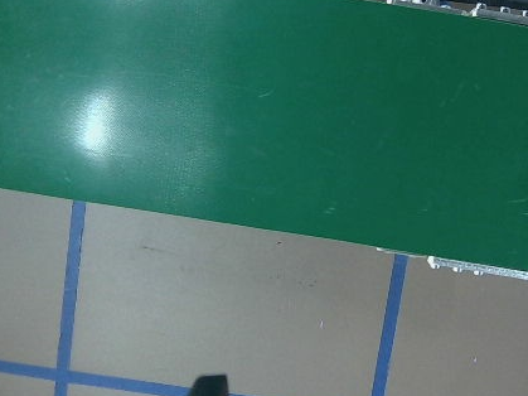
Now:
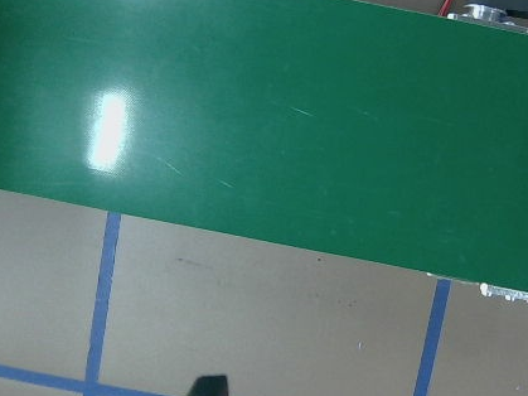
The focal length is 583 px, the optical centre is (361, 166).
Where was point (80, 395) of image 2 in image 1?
[52, 383]
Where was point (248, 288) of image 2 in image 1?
[212, 272]
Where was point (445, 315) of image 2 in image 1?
[403, 292]
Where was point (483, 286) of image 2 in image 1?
[430, 259]
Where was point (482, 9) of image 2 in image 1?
out of view
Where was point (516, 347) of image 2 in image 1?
[472, 320]
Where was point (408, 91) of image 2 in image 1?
[352, 74]
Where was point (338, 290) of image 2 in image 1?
[299, 271]
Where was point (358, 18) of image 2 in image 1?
[301, 5]
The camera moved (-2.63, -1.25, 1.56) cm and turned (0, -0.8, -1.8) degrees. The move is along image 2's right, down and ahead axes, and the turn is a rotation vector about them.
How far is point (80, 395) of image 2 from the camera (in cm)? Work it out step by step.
Match in image 1: (52, 383)
Lens distortion: small
Without the rotation = (52, 383) rotated by (0, 0.8, 1.8) degrees = (56, 372)
Parallax in x = 56 - 80 = -24 px
Pixels from centre = 56 - 361 = -305 px
Depth = (focal length * move right - pixels from centre * move ahead) / parallax = (583 * (-2.63) - (-305) * 1.56) / (-24) = (-1533.29 - (-475.8)) / (-24) = -1057.49 / (-24) = 44.1 cm
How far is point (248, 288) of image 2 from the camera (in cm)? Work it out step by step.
Match in image 1: (212, 272)
Lens distortion: small
Without the rotation = (212, 272) rotated by (0, 0.8, 1.8) degrees = (217, 267)
Parallax in x = 217 - 248 = -31 px
Pixels from centre = 217 - 361 = -144 px
Depth = (focal length * move right - pixels from centre * move ahead) / parallax = (583 * (-2.63) - (-144) * 1.56) / (-31) = (-1533.29 - (-224.64)) / (-31) = -1308.65 / (-31) = 42.2 cm
